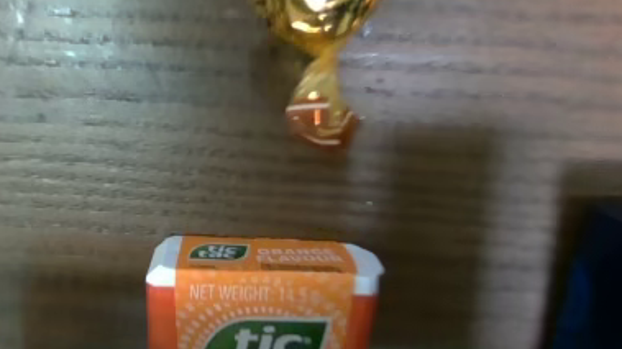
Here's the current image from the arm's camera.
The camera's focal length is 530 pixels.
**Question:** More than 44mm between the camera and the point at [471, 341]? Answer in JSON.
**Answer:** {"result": true}

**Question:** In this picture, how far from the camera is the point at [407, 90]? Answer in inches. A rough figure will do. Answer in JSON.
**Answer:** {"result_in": 4}

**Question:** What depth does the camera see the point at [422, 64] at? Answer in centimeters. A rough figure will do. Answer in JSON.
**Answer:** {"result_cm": 9}

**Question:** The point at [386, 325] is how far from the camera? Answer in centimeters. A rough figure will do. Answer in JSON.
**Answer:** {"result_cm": 10}

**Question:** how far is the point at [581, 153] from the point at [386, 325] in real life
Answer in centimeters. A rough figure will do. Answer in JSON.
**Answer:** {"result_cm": 5}

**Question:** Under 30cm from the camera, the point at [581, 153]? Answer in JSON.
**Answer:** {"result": true}

